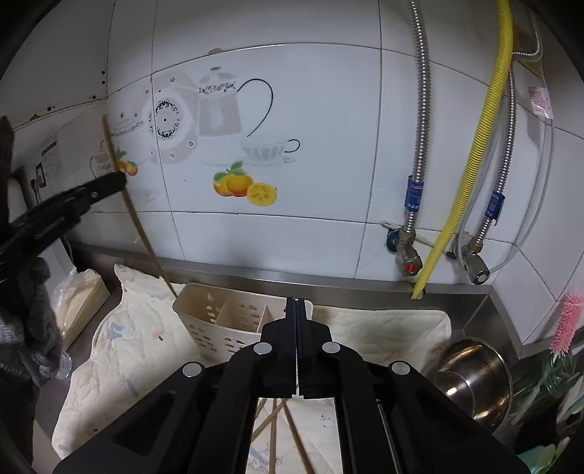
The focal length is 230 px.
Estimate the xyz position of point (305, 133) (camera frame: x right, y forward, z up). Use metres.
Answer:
(0.018, 0.261, 0.146)

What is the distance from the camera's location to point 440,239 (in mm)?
295

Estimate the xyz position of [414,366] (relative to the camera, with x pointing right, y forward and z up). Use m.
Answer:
(0.232, 0.333, -0.223)

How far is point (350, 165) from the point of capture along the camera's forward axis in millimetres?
276

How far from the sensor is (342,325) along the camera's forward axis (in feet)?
1.280

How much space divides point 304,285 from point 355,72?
1.088ft

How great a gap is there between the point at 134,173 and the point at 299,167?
0.997 ft

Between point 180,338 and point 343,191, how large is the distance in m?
0.407

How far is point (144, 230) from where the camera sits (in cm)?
40.0

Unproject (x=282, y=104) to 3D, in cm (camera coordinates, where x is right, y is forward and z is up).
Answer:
(-1.1, 24.2, 18.2)

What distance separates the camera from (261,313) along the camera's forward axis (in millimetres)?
330

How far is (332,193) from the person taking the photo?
30.3cm

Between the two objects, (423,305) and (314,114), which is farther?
(423,305)

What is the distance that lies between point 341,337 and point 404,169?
1.012 feet

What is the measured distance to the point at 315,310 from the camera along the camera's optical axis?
391 millimetres

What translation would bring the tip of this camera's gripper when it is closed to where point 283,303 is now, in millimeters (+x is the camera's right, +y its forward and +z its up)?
(-13, 181, -41)

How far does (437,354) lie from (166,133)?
2.057 feet

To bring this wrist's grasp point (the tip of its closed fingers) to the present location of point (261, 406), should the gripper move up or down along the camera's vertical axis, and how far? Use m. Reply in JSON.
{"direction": "down", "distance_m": 0.217}

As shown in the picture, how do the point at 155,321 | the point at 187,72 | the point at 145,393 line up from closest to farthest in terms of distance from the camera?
1. the point at 187,72
2. the point at 145,393
3. the point at 155,321

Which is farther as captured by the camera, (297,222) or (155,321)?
(155,321)

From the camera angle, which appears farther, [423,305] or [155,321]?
[155,321]

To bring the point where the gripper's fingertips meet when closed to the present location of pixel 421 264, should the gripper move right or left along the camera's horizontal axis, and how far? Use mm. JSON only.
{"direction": "right", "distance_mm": 170}

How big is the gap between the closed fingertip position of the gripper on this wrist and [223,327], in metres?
0.172

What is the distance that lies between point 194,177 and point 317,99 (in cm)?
21.6

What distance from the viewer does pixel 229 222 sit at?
357 millimetres

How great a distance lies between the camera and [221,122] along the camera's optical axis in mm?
264

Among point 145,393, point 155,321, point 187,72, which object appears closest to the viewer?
point 187,72
